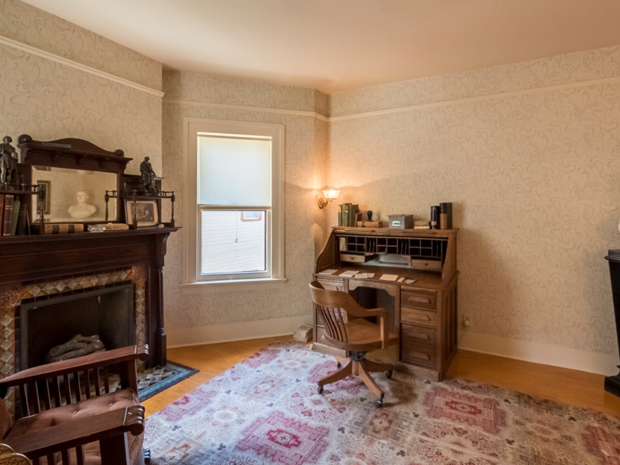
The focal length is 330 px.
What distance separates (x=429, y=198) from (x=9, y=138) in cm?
332

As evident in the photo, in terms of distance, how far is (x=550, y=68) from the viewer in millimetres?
2865

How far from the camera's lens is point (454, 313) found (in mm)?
3168

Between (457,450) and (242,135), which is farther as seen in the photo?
(242,135)

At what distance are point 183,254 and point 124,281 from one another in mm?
661

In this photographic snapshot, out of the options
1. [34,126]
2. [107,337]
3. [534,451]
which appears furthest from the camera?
[107,337]

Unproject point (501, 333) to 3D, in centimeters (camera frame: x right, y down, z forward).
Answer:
(181, 96, 316)

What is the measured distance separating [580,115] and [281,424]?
337 centimetres

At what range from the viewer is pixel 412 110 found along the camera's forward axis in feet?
11.2

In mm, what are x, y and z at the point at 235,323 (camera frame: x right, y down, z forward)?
(-785, 963, 3515)

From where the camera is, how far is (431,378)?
268 cm

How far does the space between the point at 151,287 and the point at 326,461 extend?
1969mm

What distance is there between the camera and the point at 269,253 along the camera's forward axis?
3615mm

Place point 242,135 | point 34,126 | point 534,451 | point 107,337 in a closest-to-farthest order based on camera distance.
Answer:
1. point 534,451
2. point 34,126
3. point 107,337
4. point 242,135

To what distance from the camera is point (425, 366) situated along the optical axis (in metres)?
2.74

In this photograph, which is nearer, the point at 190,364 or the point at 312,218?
the point at 190,364

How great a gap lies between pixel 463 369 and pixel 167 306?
2.79 meters

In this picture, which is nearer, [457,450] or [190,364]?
[457,450]

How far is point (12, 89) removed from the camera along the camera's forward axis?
217cm

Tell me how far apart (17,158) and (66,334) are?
132 cm

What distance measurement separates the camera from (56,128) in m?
2.39

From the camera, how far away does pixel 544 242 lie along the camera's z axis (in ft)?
9.69

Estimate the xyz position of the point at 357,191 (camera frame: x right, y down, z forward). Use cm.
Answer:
(54, -47, 376)
